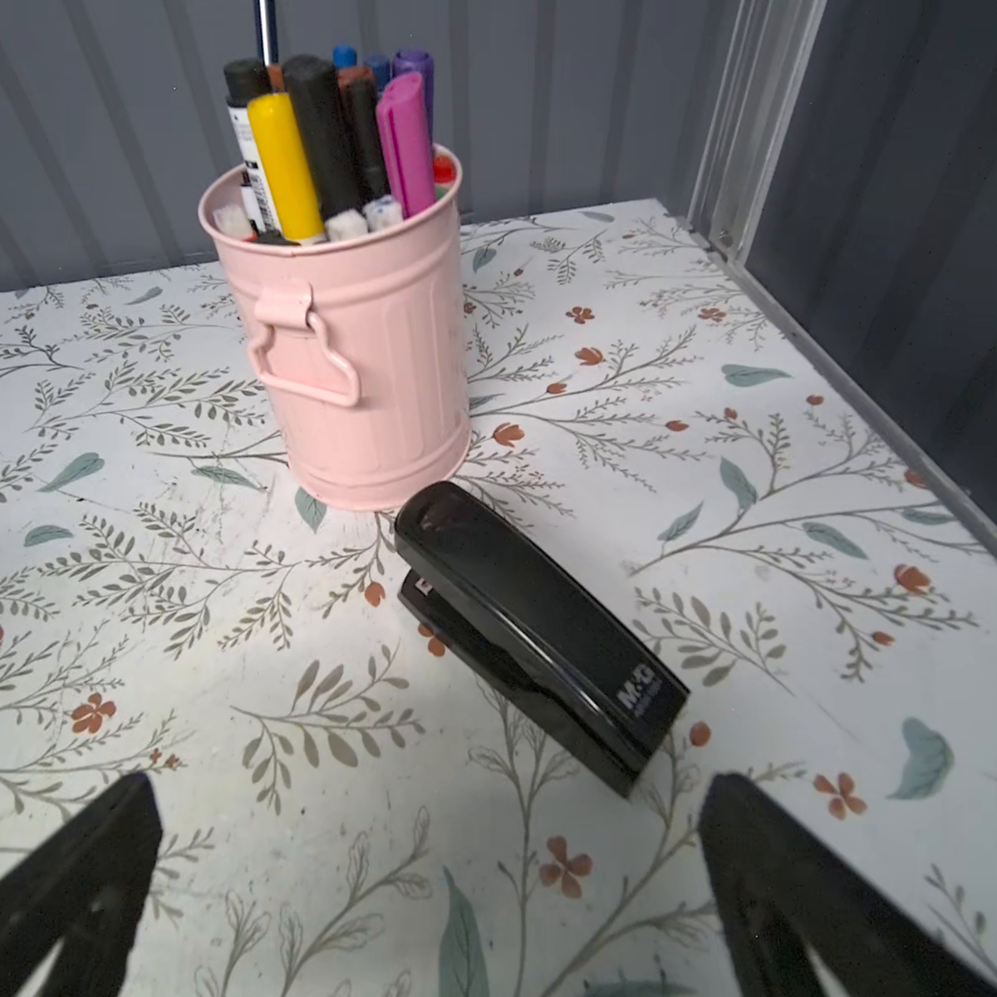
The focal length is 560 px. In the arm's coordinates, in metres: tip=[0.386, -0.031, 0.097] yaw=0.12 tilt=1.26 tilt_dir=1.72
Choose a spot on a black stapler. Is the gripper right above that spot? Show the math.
Black stapler: pixel (538, 631)
Where the gripper would land: (460, 919)
Error right in the image ≈ 0.024 m
Error up in the image ≈ 0.056 m
Image right, in the arm's axes = (cos(yaw), sin(yaw)) = (cos(0.12), sin(0.12)) = (0.993, 0.120)
Image up, in the arm's axes = (-sin(yaw), cos(yaw)) = (-0.120, 0.993)
Move = error right × image right + error up × image up = 0.024 × (0.993, 0.120) + 0.056 × (-0.120, 0.993) = (0.017, 0.058) m
Goal = tip + move = (0.386, -0.031) + (0.017, 0.058) = (0.403, 0.027) m
Length of the move = √(0.017² + 0.058²) = 0.060 m
Lined up (within 0.02 m)? 0.060 ≥ 0.02, so no
